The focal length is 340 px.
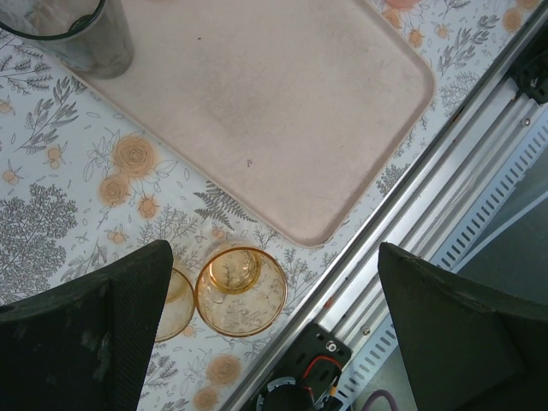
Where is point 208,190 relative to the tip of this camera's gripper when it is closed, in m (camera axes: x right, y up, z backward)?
(-0.071, 0.036, -0.225)

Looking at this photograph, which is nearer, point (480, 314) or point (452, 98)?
point (480, 314)

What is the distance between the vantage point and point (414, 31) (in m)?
0.405

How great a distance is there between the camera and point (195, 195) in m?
0.372

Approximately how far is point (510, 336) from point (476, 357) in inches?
0.57

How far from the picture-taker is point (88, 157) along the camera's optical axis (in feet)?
1.136

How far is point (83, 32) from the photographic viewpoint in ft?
0.693

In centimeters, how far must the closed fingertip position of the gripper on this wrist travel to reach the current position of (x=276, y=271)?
17.6

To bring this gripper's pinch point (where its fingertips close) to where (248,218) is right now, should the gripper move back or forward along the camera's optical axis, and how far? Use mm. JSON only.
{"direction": "forward", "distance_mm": 237}

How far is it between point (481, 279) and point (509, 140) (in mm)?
192

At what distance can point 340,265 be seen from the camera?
0.415m

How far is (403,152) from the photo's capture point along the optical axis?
16.43 inches

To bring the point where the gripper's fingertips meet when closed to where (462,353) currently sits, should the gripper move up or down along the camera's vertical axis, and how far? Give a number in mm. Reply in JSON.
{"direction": "down", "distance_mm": 17}

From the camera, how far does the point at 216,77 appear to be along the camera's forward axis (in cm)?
36.1

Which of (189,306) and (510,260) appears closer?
(189,306)

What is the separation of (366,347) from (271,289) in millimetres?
175

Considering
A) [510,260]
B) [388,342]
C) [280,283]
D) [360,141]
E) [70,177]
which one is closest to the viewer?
[280,283]

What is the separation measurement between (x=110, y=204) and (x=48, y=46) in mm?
174

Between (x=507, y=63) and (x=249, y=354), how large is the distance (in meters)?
0.497

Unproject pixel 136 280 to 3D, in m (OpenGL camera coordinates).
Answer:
(-0.045, -0.025, -0.112)

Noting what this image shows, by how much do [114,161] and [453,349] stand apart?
35.1cm

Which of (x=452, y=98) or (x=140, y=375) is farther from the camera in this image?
(x=452, y=98)

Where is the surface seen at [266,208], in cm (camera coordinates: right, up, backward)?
(-0.5, -0.3, -38.6)

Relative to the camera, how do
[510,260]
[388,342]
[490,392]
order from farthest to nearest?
1. [510,260]
2. [388,342]
3. [490,392]

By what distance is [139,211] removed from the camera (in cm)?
36.1

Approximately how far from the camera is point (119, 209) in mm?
357

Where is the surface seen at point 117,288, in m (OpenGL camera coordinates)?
(-0.045, -0.024, -0.099)
